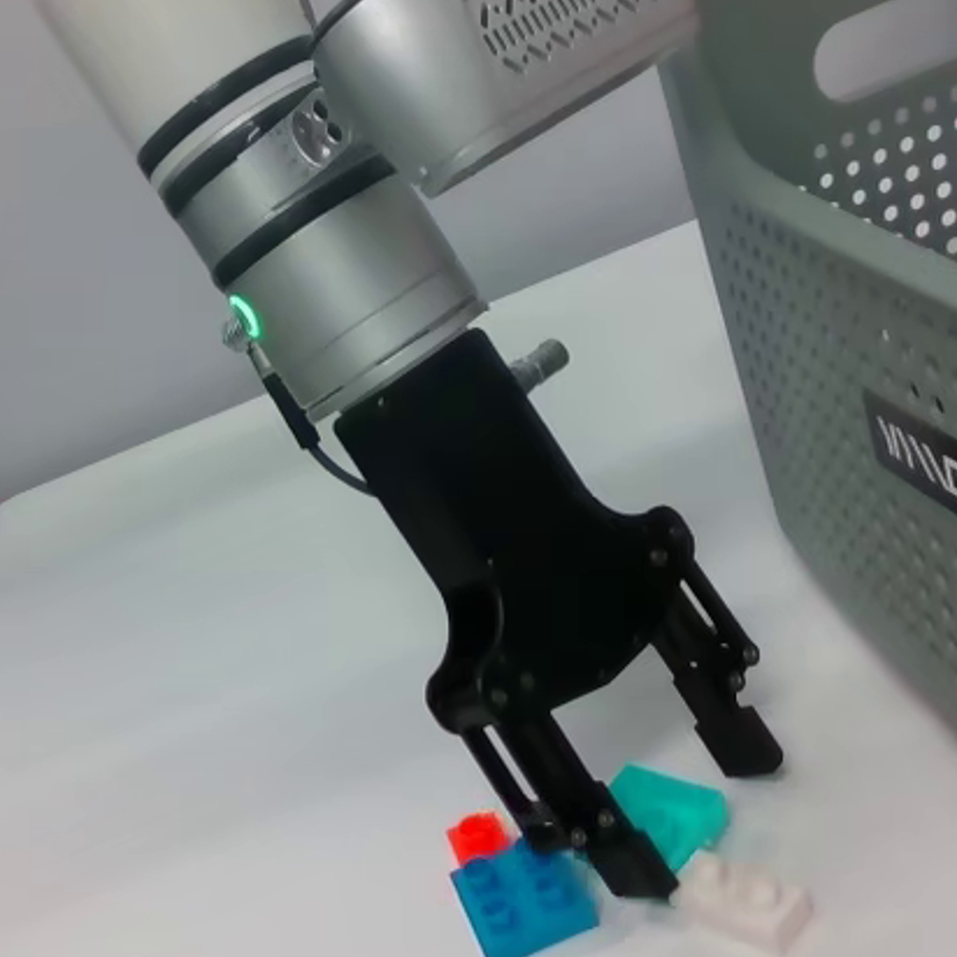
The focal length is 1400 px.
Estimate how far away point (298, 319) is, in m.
0.34
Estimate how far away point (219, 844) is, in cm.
47.2
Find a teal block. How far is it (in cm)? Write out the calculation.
Location: (672, 804)
Endpoints: (639, 765), (713, 849)
Size in pixels = sqrt((713 - 639)^2 + (849 - 765)^2) = 112 px
Physical size ≈ 3.3 cm
Depth = focal length * physical size / size in pixels = 1400 * 3.3 / 112 = 41.2 cm
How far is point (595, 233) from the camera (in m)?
0.85
